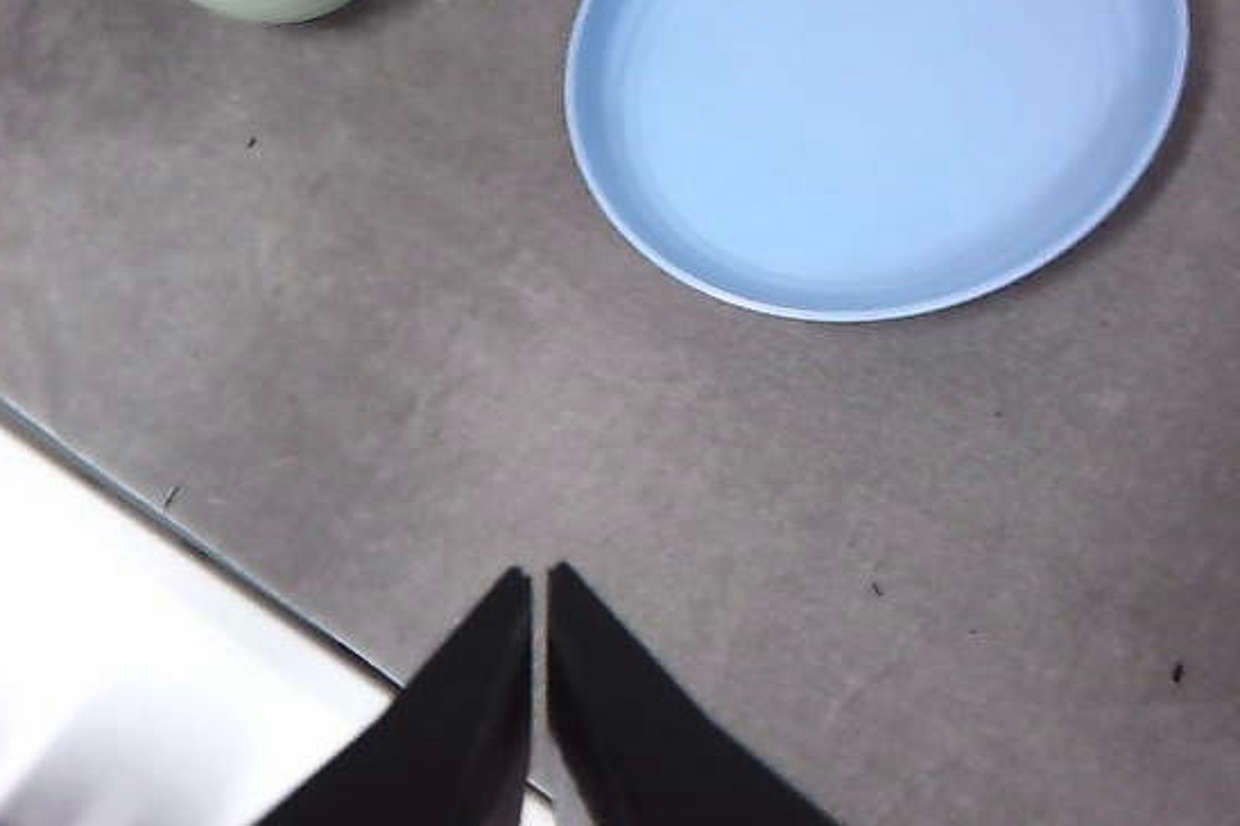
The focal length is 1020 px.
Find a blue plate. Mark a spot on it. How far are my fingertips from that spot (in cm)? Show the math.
Where the fingertips would meet: pixel (542, 599), depth ≈ 12.3 cm
Blue plate: pixel (874, 62), depth ≈ 36.6 cm
Ahead = object depth - fingertip depth = 36.6 - 12.3 = 24.3 cm
Right of the fingertips ≈ 12.1 cm
Down from the fingertips ≈ -13.4 cm
Total distance = √(ahead² + right² + down²) = √(24.3² + 12.1² + (-13.4)²) = 30.3 cm
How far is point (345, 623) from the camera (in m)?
0.370
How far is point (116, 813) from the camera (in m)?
0.374
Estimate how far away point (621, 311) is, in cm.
37.2
